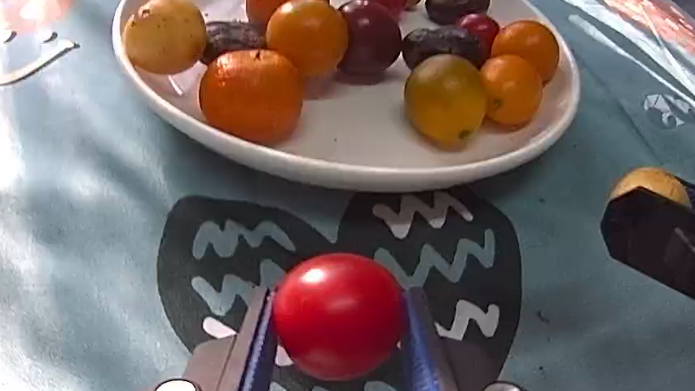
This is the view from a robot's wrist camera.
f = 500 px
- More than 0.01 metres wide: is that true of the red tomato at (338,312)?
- yes
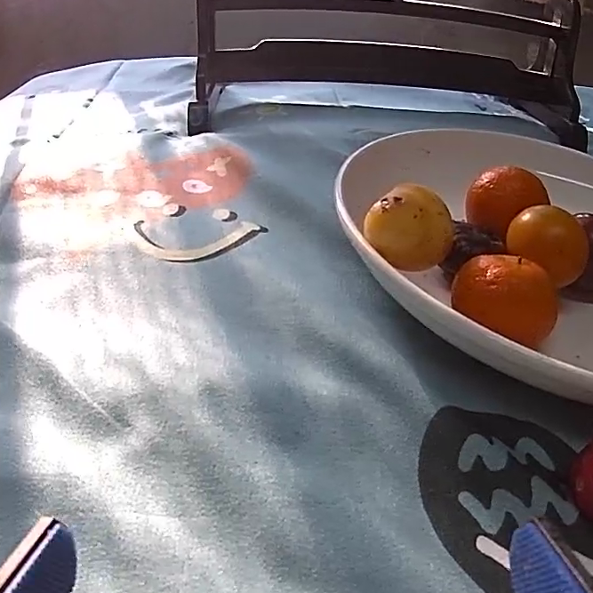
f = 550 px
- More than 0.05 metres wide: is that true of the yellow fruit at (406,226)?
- no
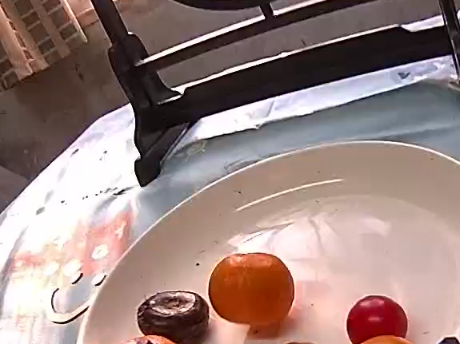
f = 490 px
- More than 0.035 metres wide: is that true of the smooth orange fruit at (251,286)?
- yes
